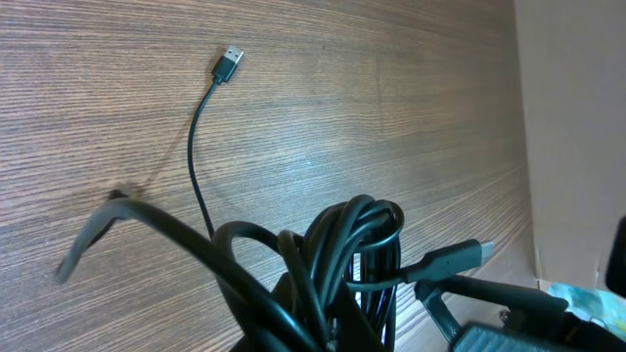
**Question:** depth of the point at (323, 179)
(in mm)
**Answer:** I'd say 329mm.

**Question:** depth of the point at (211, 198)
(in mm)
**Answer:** I'd say 256mm.

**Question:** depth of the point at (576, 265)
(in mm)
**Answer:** I'd say 668mm.

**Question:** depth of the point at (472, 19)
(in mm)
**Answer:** I'd say 536mm.

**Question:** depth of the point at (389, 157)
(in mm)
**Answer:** I'd say 396mm.

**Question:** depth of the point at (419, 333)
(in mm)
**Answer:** I'd say 433mm.

